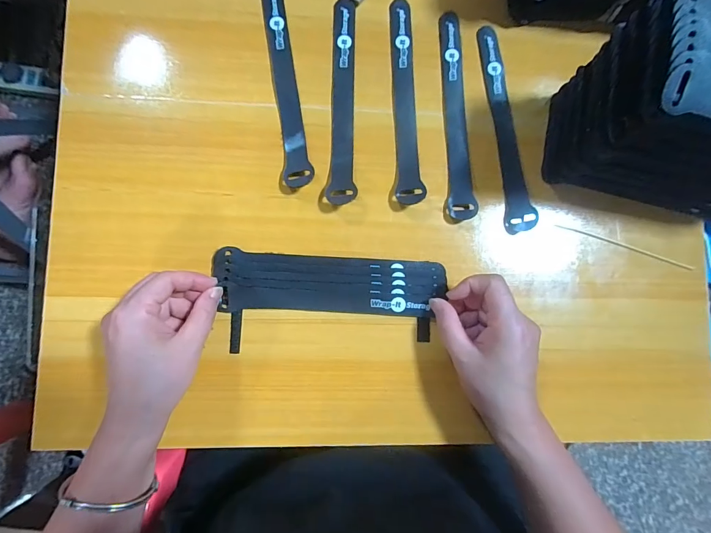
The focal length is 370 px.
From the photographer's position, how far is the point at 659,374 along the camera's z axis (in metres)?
0.355

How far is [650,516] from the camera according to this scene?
935 millimetres

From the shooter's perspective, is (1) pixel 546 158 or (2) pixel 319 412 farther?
(1) pixel 546 158

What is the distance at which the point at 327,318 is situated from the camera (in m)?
0.326

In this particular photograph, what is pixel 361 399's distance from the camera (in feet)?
1.056

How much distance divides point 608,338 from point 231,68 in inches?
17.31

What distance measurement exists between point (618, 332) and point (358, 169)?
29.2 cm

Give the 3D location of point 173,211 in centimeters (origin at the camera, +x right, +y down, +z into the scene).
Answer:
(-16.0, -4.8, 32.6)

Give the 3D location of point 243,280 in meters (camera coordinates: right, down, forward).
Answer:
(-0.096, 0.012, 0.317)

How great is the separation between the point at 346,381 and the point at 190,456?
0.202 meters

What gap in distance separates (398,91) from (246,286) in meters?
0.233

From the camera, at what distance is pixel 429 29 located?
0.373 meters

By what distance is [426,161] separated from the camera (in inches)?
13.67

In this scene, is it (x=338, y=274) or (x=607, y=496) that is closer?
(x=338, y=274)

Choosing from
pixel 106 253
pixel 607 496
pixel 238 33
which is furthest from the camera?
pixel 607 496

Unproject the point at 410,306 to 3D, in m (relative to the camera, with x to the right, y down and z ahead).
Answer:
(0.049, 0.035, 0.325)

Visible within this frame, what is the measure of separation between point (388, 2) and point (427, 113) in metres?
0.125

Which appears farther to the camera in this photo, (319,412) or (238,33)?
(238,33)

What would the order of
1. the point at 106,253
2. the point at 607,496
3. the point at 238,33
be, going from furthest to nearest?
the point at 607,496
the point at 238,33
the point at 106,253

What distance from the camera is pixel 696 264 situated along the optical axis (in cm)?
36.9

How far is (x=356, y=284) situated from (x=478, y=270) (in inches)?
4.41

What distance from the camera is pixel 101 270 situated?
315 mm

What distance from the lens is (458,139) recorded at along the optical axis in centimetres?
35.4
